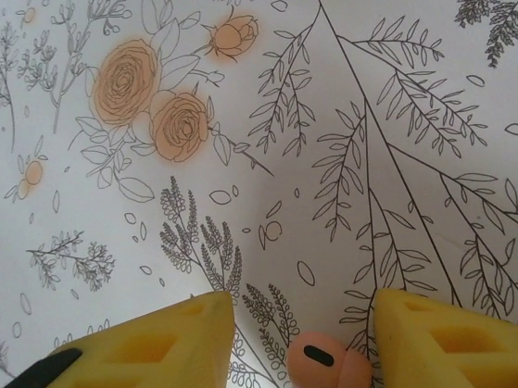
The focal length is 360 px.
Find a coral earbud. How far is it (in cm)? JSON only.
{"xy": [322, 365], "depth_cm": 8.8}
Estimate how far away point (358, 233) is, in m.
0.10
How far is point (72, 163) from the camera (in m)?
0.16
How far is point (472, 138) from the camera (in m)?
0.10
